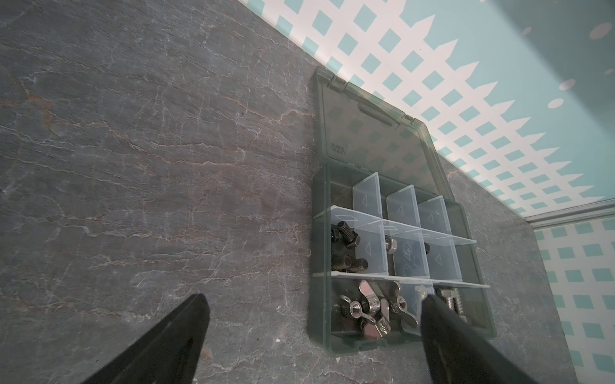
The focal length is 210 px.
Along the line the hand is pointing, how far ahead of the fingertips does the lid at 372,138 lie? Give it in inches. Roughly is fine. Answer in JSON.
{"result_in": 14}
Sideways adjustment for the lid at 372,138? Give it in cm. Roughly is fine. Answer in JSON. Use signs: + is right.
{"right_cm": 12}
